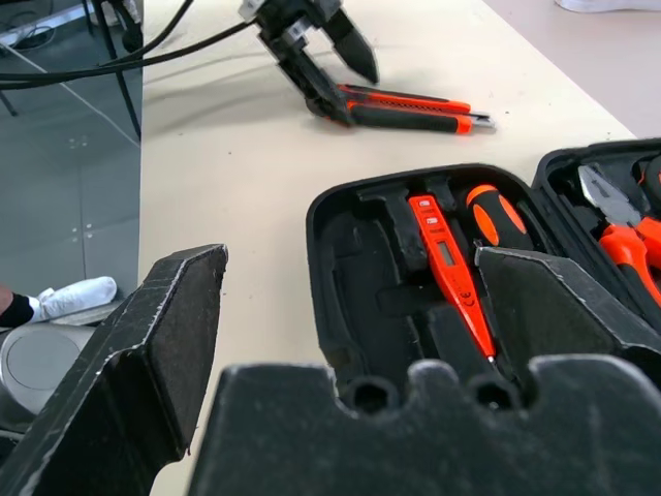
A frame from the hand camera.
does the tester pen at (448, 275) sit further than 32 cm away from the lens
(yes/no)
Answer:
No
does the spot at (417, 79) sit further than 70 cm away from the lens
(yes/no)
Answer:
No
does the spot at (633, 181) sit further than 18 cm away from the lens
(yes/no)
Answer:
Yes
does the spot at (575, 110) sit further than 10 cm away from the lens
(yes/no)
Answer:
Yes
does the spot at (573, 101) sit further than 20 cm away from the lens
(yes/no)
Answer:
Yes
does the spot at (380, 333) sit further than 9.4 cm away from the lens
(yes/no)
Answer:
Yes
